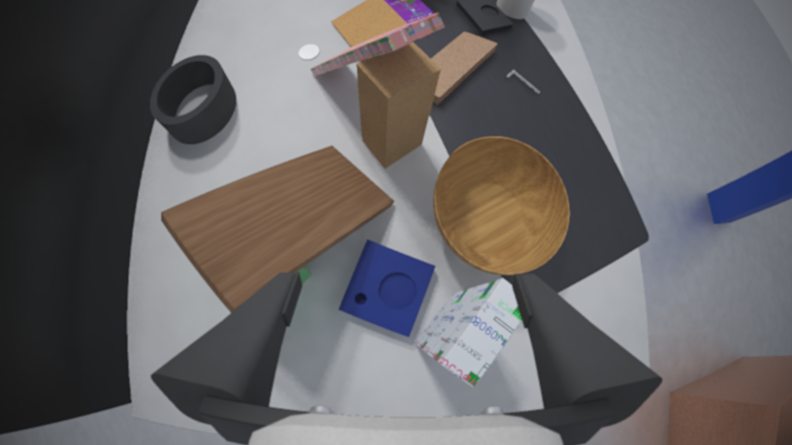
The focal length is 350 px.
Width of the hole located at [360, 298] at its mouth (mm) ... 11 mm
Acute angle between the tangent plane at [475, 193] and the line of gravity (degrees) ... 90 deg
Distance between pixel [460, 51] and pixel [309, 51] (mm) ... 187 mm
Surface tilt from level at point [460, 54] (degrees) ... 17 deg
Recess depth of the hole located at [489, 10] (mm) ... 4 mm
